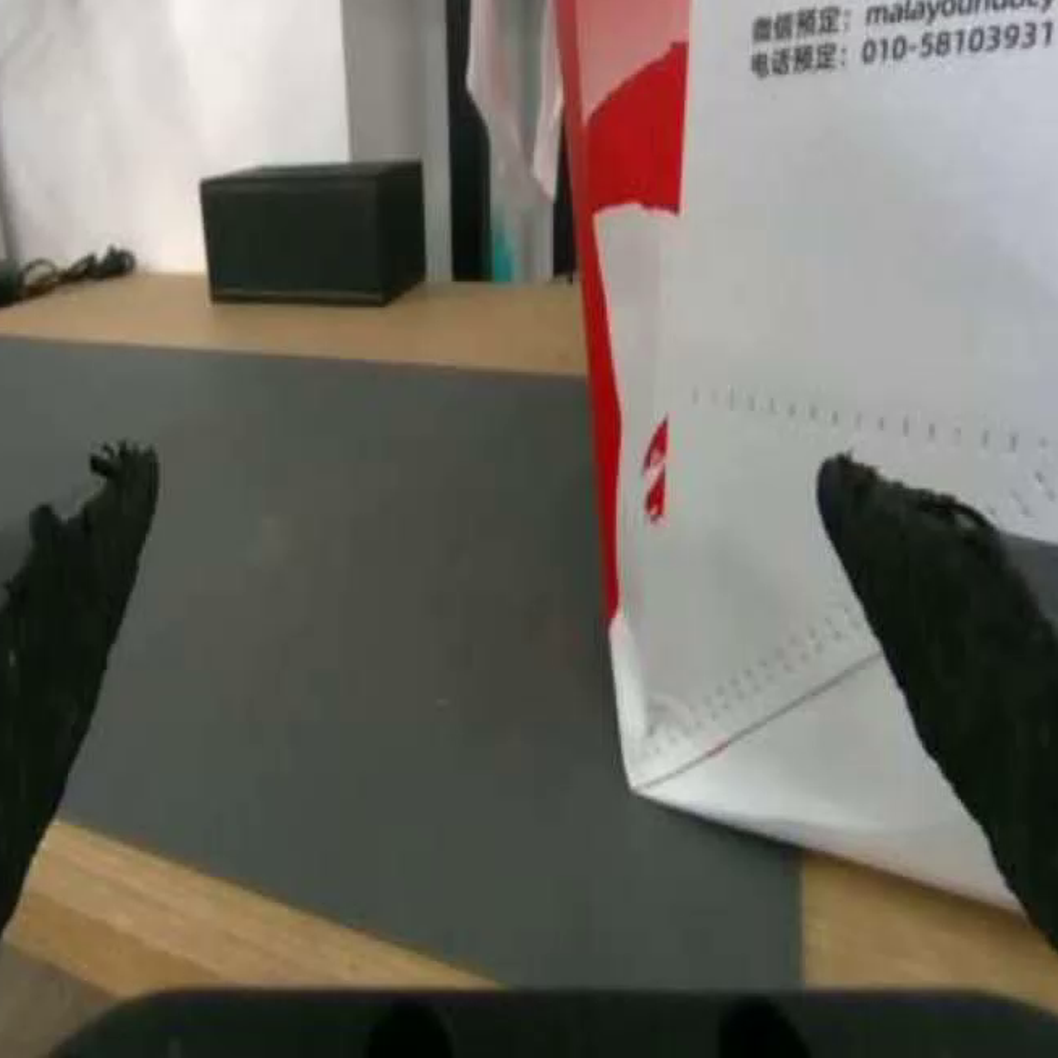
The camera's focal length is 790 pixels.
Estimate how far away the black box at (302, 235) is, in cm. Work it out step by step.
Physical size ≈ 22.9 cm
Opposite edges: (204, 239), (424, 231)
Size in pixels = √((424 - 204)² + (239 - 231)²) = 220 px
Depth = focal length · physical size / size in pixels = 790 · 22.9 / 220 = 82.2 cm
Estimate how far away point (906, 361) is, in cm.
18.5
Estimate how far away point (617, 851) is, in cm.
22.9
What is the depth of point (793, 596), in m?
0.211
